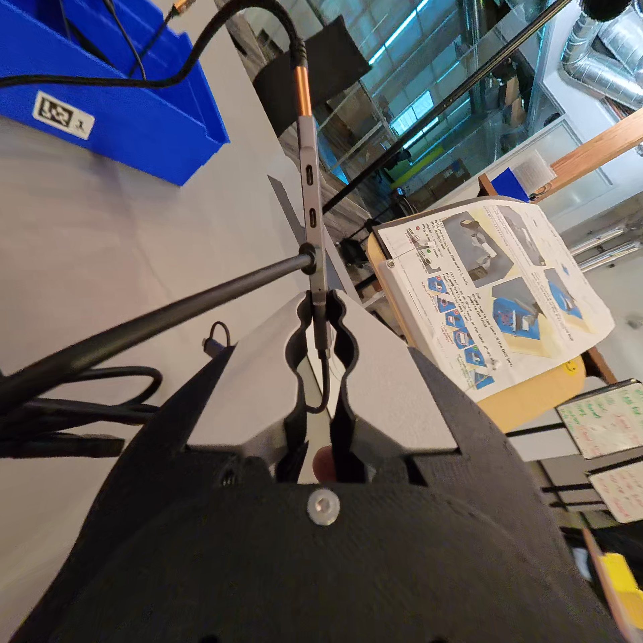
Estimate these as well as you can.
[request] Calculate the distance from the spot at column 605, row 264 to the spot at column 90, row 443.
A. 1909.6 cm
B. 949.7 cm
C. 472.3 cm
D. 234.8 cm
[reply] C. 472.3 cm
[request] Calculate the distance from the spot at column 84, row 121 to the spot at column 372, row 361.
A. 38.4 cm
B. 25.5 cm
[reply] A. 38.4 cm
[request] Calculate the distance from the spot at column 87, row 589 to the spot at column 351, row 498.
A. 2.1 cm
B. 4.4 cm
C. 1.0 cm
D. 0.5 cm
[reply] B. 4.4 cm
[request] If I'm looking through this camera, how far away is the spot at column 87, row 589?
A. 1.0 cm
B. 4.2 cm
C. 2.1 cm
[reply] B. 4.2 cm
[request] Which one is more distant from the lens: the spot at column 149, row 558 or the spot at column 605, row 264?
A. the spot at column 605, row 264
B. the spot at column 149, row 558
[reply] A. the spot at column 605, row 264
[request] is the spot at column 90, row 443 more distant from the lens than the spot at column 351, row 498
A. No
B. Yes
[reply] B. Yes
